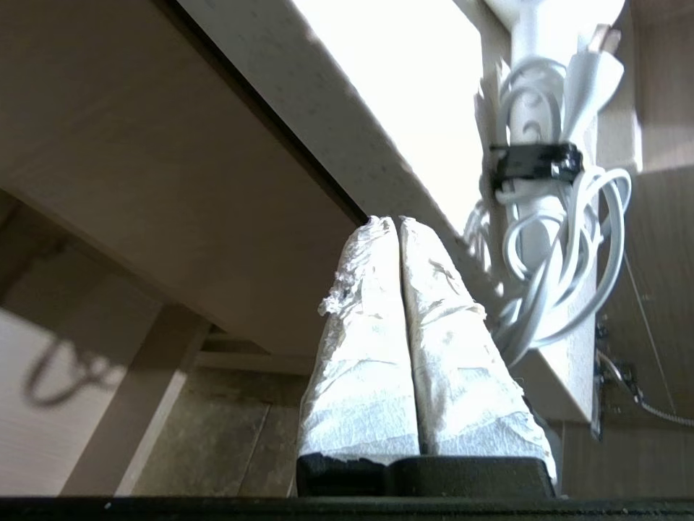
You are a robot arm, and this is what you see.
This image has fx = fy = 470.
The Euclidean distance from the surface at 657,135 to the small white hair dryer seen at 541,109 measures 14.0 inches.
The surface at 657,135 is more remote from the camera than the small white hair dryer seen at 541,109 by 10.3 inches.
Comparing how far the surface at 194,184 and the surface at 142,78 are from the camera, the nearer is the surface at 142,78.
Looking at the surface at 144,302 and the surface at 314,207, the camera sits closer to the surface at 314,207.
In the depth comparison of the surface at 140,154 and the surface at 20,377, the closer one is the surface at 140,154.
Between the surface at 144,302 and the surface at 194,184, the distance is 21.4 inches.
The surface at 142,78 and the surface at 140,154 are 2.5 inches apart.
